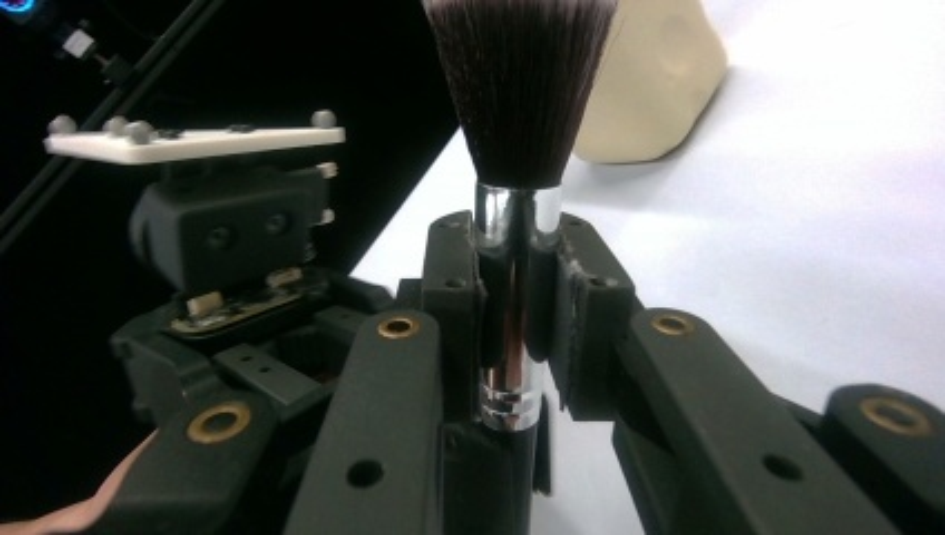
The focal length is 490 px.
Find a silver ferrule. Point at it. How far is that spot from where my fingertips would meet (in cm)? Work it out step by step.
Where the fingertips would meet: pixel (510, 295), depth ≈ 11.2 cm
Silver ferrule: pixel (515, 212), depth ≈ 9.2 cm
Forward = object depth − fingertip depth = 9.2 − 11.2 = -2.0 cm
Right of the fingertips ≈ 0.0 cm
Down from the fingertips ≈ -1.7 cm
Straight-line distance = √(forward² + right² + down²) = √((-2.0)² + 0.0² + (-1.7)²) = 2.6 cm
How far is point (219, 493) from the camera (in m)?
0.051
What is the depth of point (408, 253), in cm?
44.8
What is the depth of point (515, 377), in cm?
9.4
